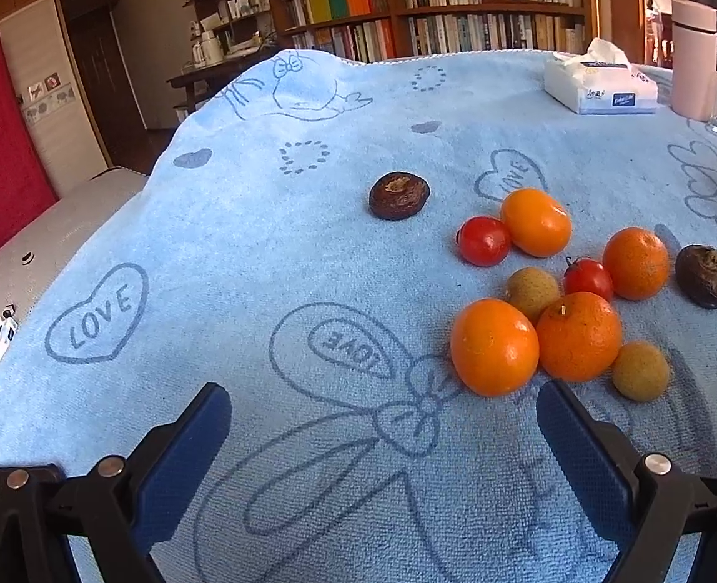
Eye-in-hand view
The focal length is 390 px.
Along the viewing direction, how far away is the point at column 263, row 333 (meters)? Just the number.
0.20
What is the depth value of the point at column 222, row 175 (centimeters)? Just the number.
29
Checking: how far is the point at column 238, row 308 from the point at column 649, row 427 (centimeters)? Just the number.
22
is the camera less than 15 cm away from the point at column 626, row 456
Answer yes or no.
Yes
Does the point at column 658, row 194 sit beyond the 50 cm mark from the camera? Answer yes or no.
No
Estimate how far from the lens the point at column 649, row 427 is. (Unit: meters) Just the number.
0.12
